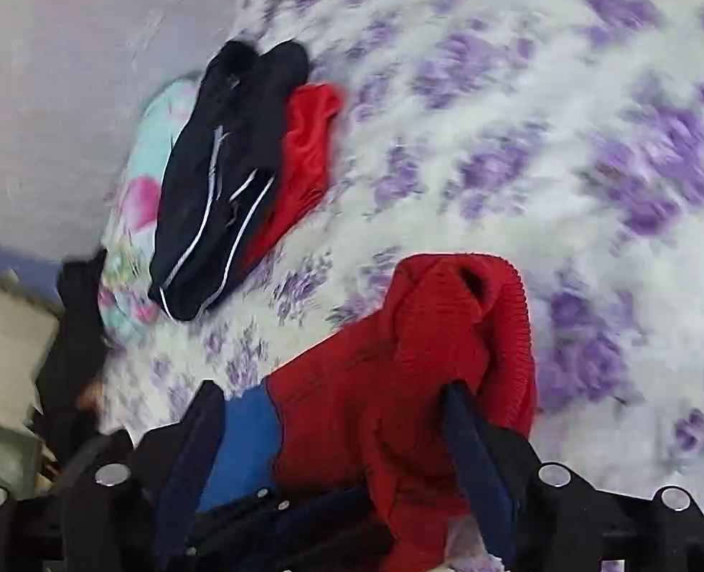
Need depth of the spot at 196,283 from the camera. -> Looks like 40.4 centimetres.
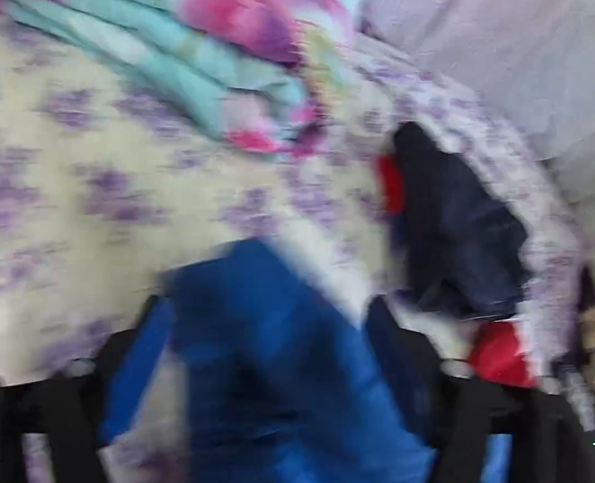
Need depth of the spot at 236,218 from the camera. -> Looks like 23.8 centimetres.
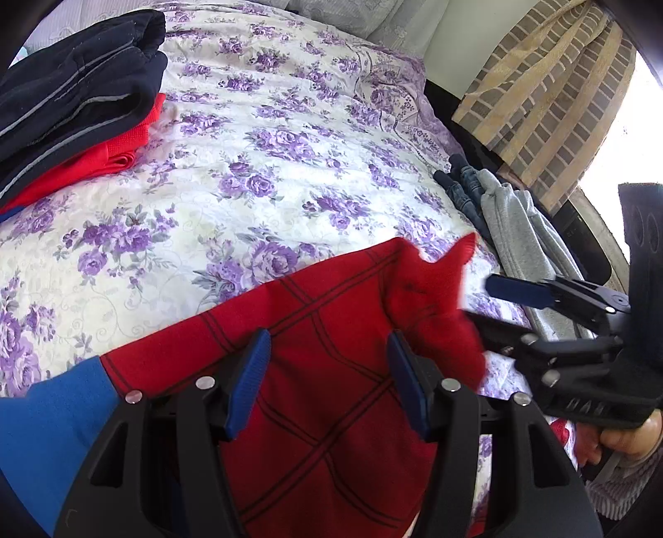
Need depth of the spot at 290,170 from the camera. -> Looks like 19.8 centimetres.
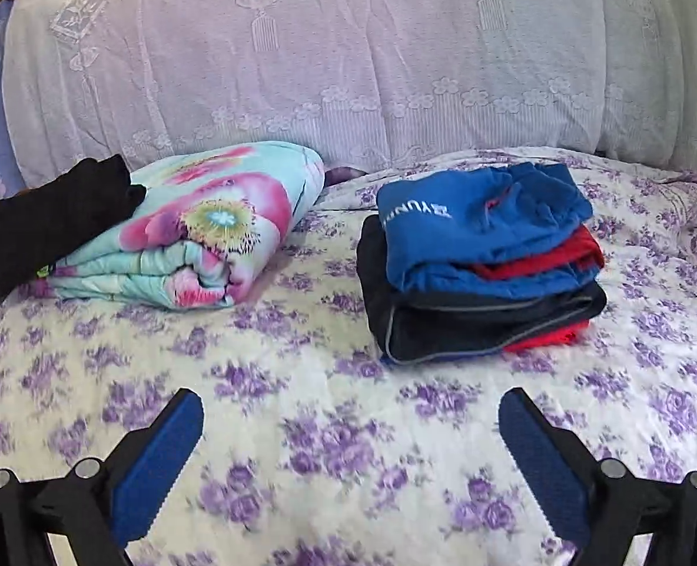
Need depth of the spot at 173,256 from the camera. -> Looks like 36.6 centimetres.
